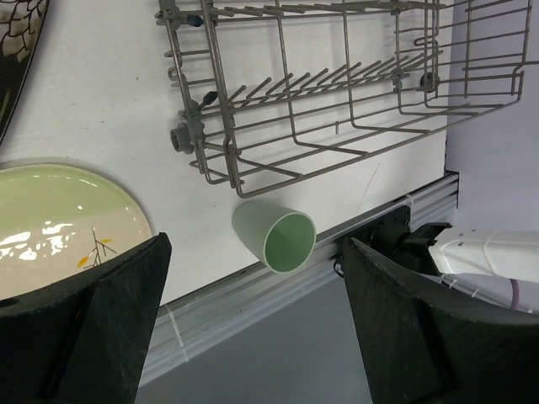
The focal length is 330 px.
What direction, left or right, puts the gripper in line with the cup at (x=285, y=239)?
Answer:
Right
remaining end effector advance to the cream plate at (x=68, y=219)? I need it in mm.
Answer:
About 124 mm
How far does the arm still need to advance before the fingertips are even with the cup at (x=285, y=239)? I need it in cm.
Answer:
About 16.7 cm
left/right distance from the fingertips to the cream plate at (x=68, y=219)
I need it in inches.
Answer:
8.2 in to the left
